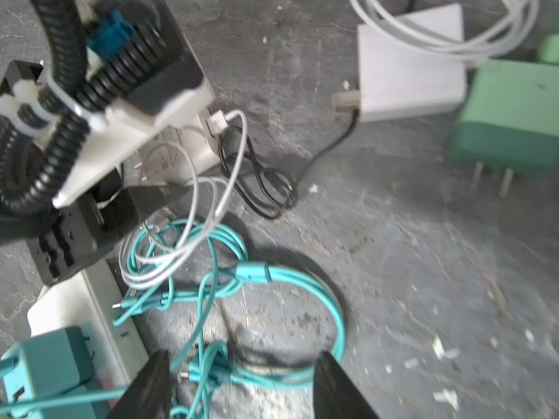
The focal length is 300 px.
Query: Horizontal and vertical move so the jaws point at the green charger at pixel (517,116) (cm)?
Result: 13.3 to the right, then 5.4 up
Query: By how much should the gripper move forward to bring its tips level with the green charger at pixel (517,116) (cm)? Just the number.
Result: 8.0
